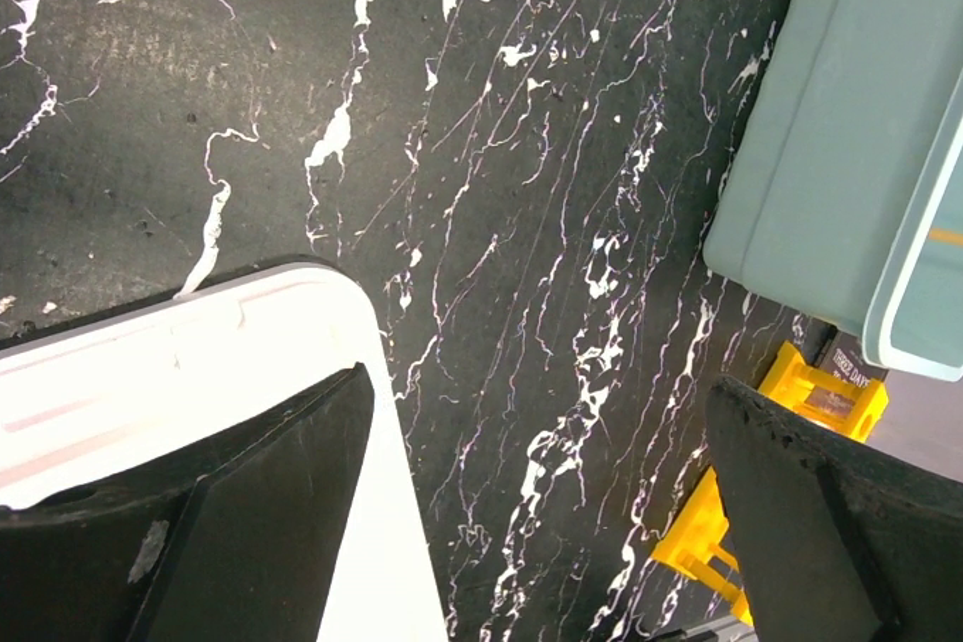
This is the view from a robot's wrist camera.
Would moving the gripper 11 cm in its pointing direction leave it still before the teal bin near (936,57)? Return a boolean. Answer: True
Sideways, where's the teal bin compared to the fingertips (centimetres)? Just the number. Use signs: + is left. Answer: -21.7
